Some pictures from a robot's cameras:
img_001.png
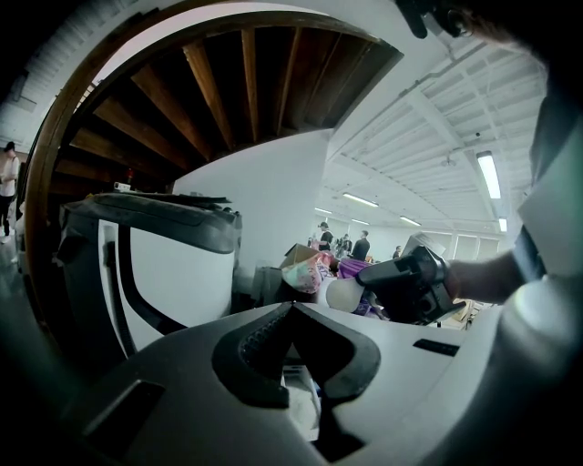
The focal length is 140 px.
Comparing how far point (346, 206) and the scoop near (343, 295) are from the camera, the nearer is the scoop near (343, 295).
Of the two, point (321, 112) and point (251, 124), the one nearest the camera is point (251, 124).
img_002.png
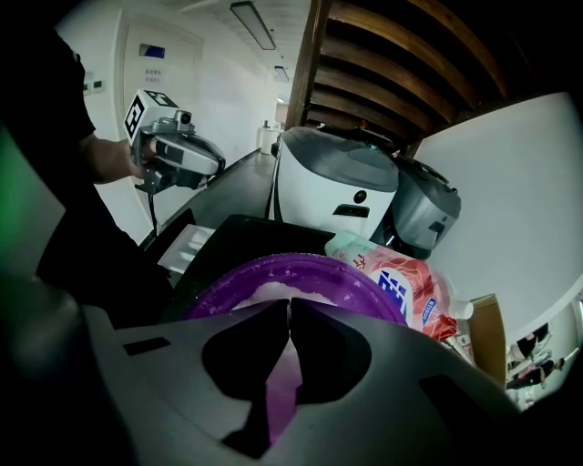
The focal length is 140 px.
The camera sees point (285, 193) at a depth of 0.6 m.
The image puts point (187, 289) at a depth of 0.2 m.
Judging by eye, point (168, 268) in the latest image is 0.3 m from the camera.
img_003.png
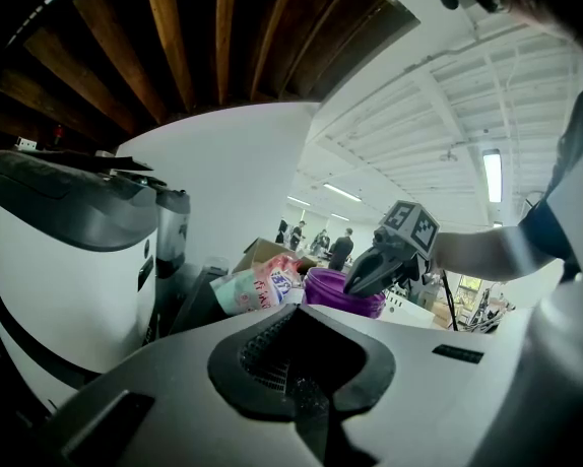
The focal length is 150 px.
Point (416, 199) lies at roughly 3.2 m from the camera.
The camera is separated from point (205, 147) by 1.1 m.
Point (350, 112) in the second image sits 1.0 m from the camera.
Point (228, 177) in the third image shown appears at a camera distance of 1.3 m.
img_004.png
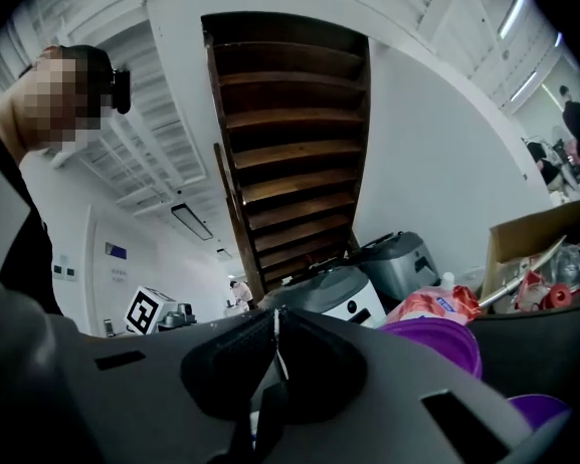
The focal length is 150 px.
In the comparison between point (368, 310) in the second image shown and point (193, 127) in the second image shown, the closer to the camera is point (368, 310) in the second image shown.
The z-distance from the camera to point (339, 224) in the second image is 0.5 m.
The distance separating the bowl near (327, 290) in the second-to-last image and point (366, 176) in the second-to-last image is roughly 3.3 m.
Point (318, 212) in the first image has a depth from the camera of 4.7 m.
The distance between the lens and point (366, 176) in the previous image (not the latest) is 2.9 m.
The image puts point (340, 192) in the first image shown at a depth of 3.9 m.
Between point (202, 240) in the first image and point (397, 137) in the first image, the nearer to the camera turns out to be point (202, 240) in the first image.
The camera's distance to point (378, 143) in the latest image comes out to 1.2 m.
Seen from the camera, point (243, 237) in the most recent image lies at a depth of 1.8 m.
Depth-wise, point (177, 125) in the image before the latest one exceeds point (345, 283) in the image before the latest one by 0.7 m.
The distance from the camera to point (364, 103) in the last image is 1.0 m.
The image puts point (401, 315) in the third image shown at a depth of 2.2 m.
